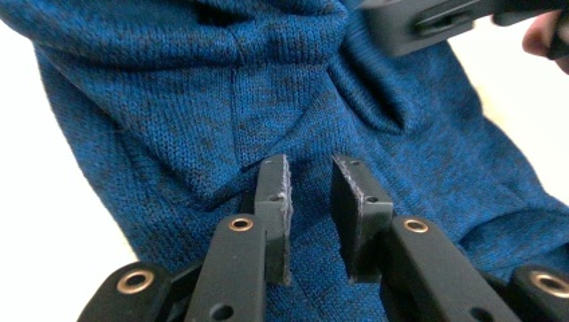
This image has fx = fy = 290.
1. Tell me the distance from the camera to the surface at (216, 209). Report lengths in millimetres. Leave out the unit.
94
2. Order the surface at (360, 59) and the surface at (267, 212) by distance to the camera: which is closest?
surface at (267, 212)
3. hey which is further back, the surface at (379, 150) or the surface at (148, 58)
surface at (379, 150)
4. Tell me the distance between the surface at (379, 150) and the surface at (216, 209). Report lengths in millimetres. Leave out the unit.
87
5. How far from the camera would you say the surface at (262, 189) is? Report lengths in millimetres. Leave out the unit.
80
